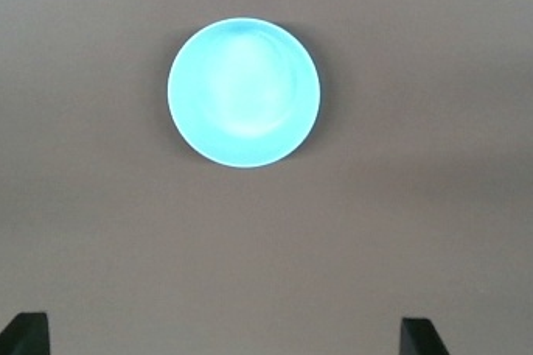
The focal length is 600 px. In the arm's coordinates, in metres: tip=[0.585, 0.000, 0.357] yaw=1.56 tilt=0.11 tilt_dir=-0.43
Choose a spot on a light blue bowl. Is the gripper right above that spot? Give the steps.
Light blue bowl: pixel (243, 77)
Going straight down, the gripper lands at: (270, 90)
Gap right in the picture ≈ -0.024 m
Gap up in the picture ≈ 0.012 m
Picture right, in the arm's axes = (cos(yaw), sin(yaw)) = (cos(1.56), sin(1.56)) = (0.011, 1.000)
Picture up, in the arm's axes = (-sin(yaw), cos(yaw)) = (-1.000, 0.011)
Move = gap right · picture right + gap up · picture up = -0.024 · (0.011, 1.000) + 0.012 · (-1.000, 0.011) = (-0.012, -0.024) m
New position = tip + move = (0.585, 0.000) + (-0.012, -0.024) = (0.573, -0.024) m
Length of the move = √((-0.012)² + (-0.024)²) = 0.027 m
Lined up (within 0.02 m)? 0.027 ≥ 0.02, so no
